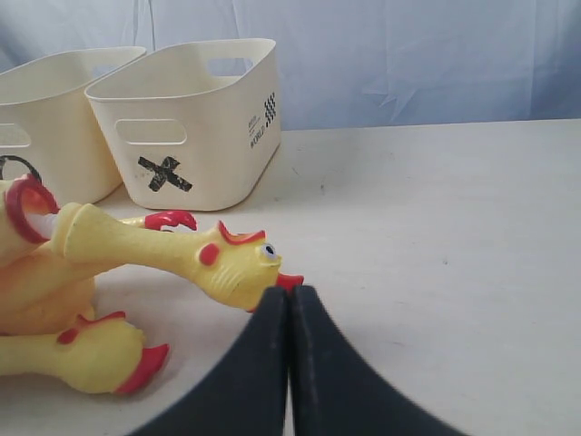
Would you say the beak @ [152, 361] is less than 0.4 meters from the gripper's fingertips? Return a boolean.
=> true
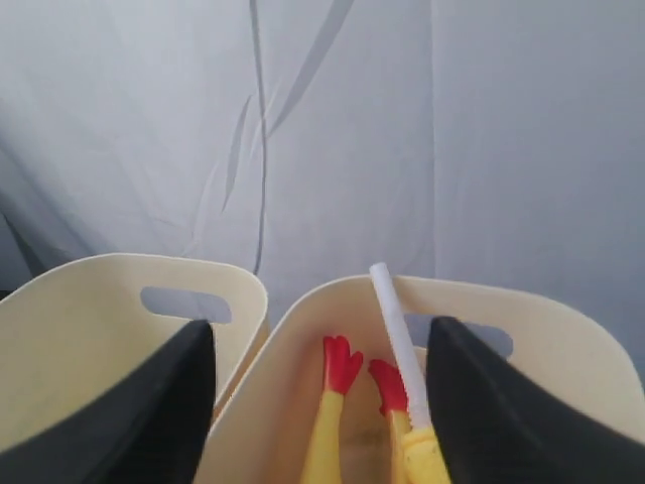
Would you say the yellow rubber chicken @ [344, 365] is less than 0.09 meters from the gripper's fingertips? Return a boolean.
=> false
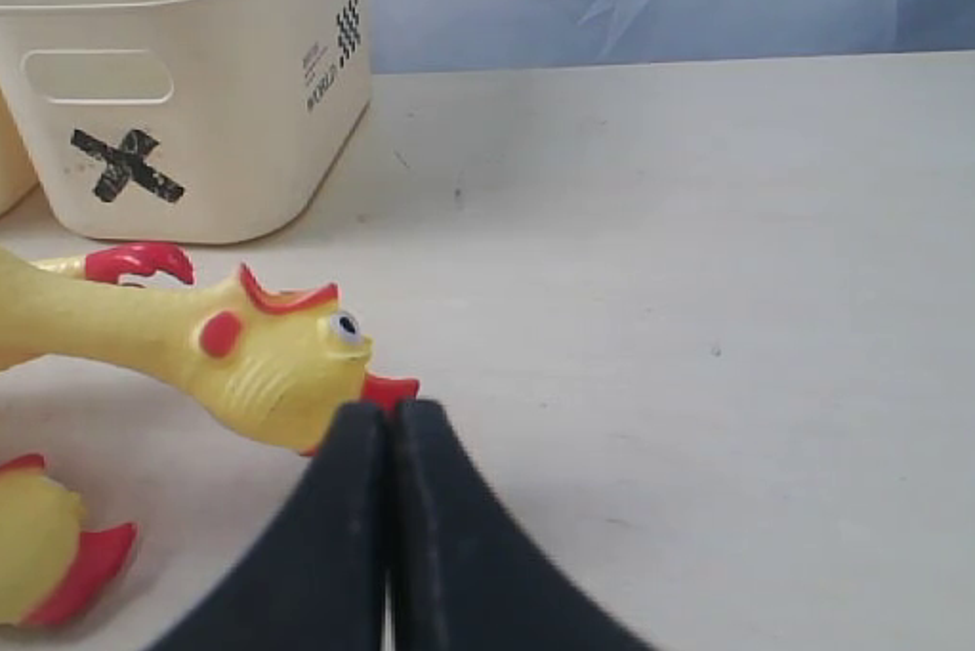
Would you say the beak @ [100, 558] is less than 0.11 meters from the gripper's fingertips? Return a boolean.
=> false
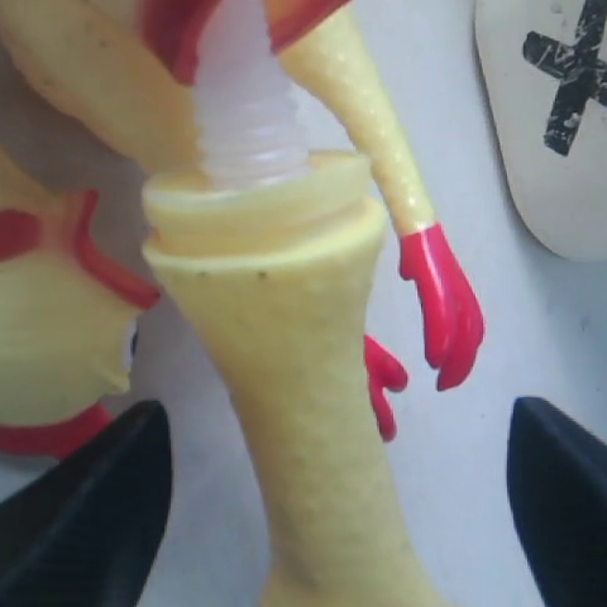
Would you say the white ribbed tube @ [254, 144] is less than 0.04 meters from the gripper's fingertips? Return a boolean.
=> false
